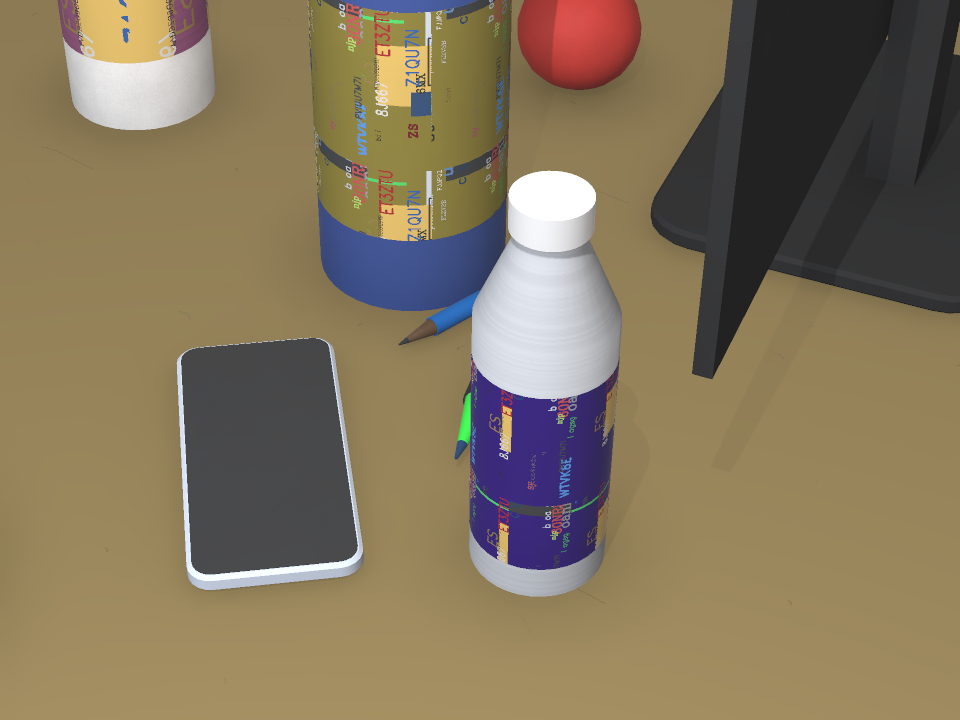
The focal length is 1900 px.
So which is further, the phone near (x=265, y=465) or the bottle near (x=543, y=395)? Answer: phone
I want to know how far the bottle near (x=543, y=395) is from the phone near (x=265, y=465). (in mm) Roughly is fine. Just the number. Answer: 159
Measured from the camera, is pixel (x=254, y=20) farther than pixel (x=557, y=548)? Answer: yep
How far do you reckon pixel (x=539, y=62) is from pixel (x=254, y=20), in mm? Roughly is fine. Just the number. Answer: 180
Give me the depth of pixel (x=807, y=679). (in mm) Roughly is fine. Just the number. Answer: 709
